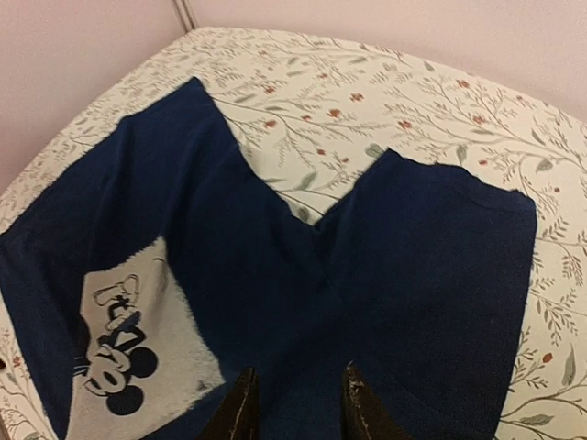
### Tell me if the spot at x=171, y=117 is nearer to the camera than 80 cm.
Yes.

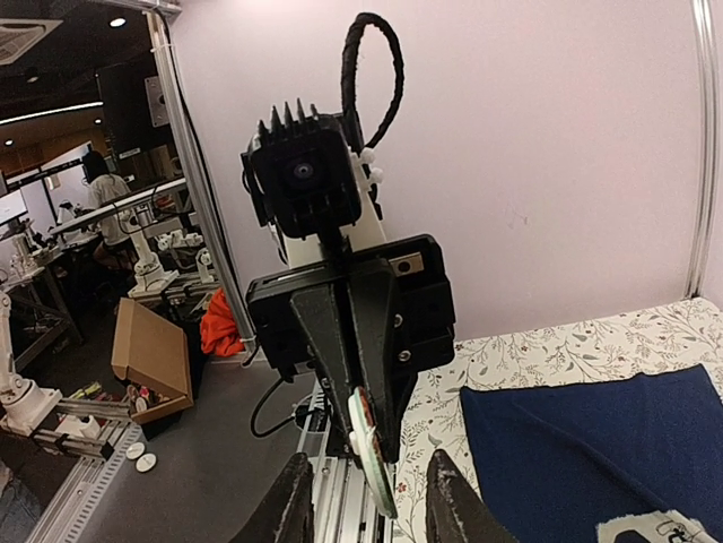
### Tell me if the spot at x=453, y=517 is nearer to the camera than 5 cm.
No.

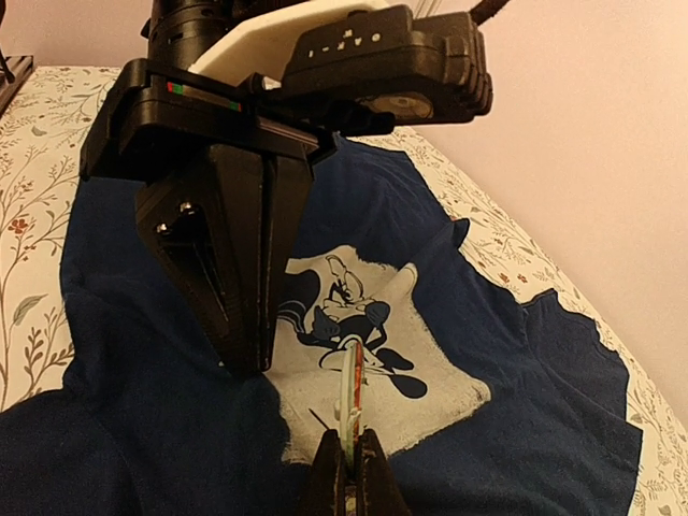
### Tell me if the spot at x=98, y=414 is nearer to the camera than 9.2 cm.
No.

